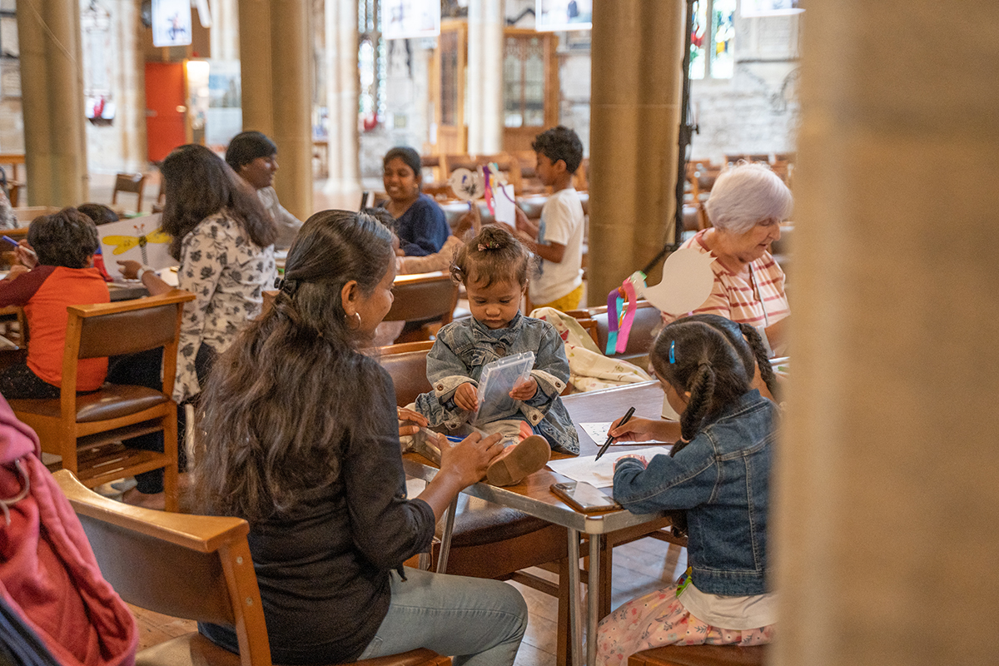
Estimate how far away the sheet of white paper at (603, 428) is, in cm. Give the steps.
Edge pixels: (579, 422), (669, 443)
Actual size ≈ 24.1 cm
Size in the image = sqrt((669 - 579)^2 + (443 - 422)^2) = 92 px
Focal length ≈ 980 px
Distance from the camera = focal length * actual size / size in the image = 980 * 24.1 / 92 = 256.7 cm
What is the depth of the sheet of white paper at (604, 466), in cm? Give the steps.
Edge pixels: (547, 466), (669, 449)
Actual size ≈ 27.4 cm
Size in the image = sqrt((669 - 547)^2 + (466 - 449)^2) = 123 px
Distance from the camera = focal length * actual size / size in the image = 980 * 27.4 / 123 = 218.3 cm
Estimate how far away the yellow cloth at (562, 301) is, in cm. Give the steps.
Edge pixels: (533, 308), (584, 284)
Actual size ≈ 29.8 cm
Size in the image = sqrt((584 - 533)^2 + (308 - 284)^2) = 56 px
Distance from the camera = focal length * actual size / size in the image = 980 * 29.8 / 56 = 521.5 cm
